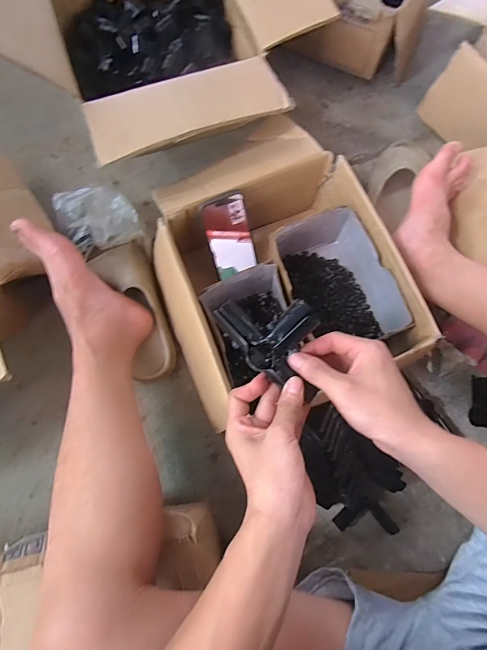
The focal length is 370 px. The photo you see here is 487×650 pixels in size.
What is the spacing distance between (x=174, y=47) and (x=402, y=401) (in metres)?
0.731

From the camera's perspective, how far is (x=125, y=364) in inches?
19.94

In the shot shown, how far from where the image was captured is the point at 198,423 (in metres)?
0.587

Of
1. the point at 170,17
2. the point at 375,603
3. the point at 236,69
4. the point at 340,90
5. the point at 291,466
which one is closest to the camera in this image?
the point at 291,466

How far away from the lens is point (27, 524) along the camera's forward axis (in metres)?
0.547

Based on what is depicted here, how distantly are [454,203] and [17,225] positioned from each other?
67.4cm

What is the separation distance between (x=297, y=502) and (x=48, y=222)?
576 millimetres

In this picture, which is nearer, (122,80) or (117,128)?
(117,128)

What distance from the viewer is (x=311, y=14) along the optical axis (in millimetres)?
612

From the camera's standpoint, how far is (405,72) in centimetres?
75.9

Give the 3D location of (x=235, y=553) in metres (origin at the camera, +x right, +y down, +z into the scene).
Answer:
(-0.006, 0.184, 0.297)

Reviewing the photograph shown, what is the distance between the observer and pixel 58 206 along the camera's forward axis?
60.2 centimetres

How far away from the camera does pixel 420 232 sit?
0.559 metres

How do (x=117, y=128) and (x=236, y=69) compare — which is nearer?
(x=117, y=128)

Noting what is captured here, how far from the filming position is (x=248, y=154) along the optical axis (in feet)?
1.948

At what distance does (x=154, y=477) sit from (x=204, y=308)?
226 millimetres

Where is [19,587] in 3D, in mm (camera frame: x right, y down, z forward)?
(-248, 291, 407)

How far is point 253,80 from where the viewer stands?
1.891ft

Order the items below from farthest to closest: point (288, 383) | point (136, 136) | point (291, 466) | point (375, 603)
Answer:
point (136, 136) > point (375, 603) > point (288, 383) > point (291, 466)

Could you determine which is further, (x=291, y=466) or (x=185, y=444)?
(x=185, y=444)

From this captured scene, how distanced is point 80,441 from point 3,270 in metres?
0.274

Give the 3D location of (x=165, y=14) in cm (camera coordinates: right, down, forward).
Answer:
(-14.5, -57.1, 67.7)

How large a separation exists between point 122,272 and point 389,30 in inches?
26.10
